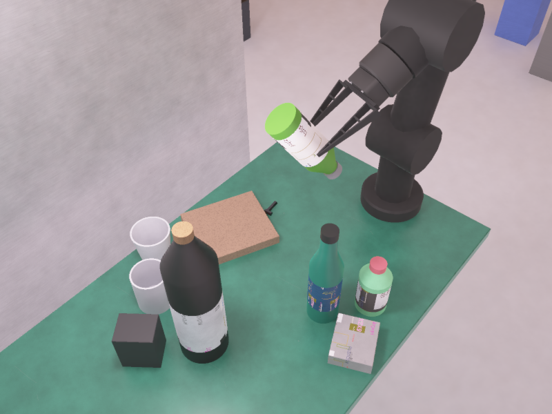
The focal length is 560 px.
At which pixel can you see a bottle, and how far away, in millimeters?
(194, 295), 827 millimeters

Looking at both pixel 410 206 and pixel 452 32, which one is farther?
pixel 410 206

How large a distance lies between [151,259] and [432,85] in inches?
23.78

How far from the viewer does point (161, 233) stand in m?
1.12

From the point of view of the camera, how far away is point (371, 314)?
1036 mm

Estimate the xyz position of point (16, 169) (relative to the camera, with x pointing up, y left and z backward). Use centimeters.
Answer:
(7.2, 49.6, -106.4)

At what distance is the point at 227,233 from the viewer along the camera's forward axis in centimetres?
115.4

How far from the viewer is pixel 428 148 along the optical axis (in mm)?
1084

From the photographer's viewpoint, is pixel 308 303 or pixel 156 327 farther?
pixel 308 303

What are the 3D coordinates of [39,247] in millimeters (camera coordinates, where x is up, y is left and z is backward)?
(-87, 512, -1204)

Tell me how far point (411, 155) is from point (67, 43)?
0.67 meters

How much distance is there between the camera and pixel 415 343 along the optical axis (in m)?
1.93

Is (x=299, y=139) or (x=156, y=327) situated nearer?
(x=299, y=139)

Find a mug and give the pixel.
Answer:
(148, 279)

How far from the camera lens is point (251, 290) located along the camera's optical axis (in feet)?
3.55

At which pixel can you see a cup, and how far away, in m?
[151, 235], 1.122 m

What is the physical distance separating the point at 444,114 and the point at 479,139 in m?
0.23

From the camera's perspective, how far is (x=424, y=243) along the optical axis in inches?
45.70

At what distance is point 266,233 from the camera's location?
3.783 feet

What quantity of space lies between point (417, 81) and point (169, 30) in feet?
1.78
